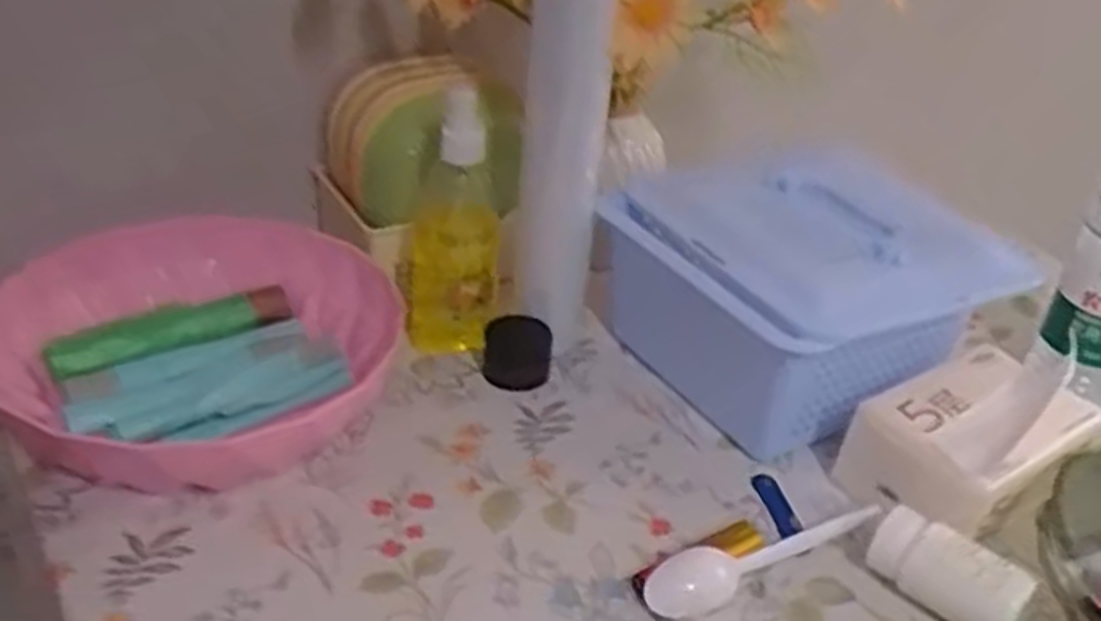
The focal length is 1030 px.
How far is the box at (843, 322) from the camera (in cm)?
68.0
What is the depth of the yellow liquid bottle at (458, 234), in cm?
67.4
